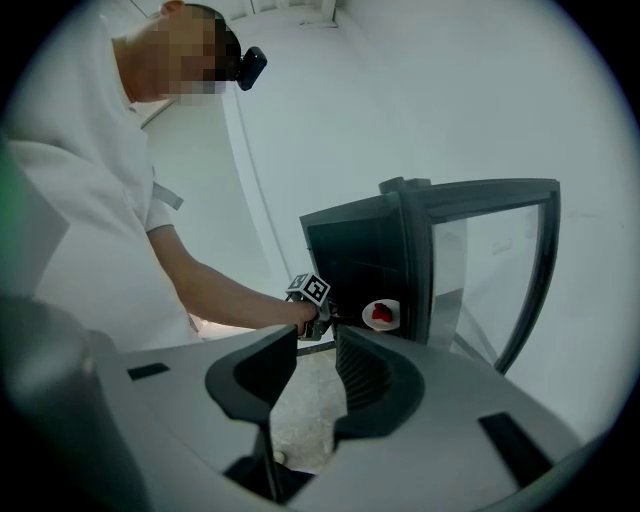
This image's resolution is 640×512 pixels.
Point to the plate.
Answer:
(380, 315)

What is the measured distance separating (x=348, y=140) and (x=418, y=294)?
91.2 cm

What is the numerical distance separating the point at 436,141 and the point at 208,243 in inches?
65.95

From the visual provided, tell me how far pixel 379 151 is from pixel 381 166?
0.093 metres

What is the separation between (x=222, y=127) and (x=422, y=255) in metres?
1.265

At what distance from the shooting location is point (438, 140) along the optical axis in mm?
689

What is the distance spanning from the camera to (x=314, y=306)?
346 mm

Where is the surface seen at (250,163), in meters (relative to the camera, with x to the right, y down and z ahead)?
(-0.404, -0.527, 0.751)

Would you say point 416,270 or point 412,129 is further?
point 412,129

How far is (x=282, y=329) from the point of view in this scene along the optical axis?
9.1cm

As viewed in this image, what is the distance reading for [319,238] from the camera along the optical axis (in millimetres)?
484

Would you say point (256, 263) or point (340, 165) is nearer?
point (340, 165)

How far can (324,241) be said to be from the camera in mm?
488

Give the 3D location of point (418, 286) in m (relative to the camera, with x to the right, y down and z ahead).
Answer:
(0.119, 0.039, 0.163)

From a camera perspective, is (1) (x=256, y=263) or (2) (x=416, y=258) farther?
(1) (x=256, y=263)

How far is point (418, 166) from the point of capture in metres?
0.767

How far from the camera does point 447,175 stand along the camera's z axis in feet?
2.466

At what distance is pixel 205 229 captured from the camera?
0.887 m
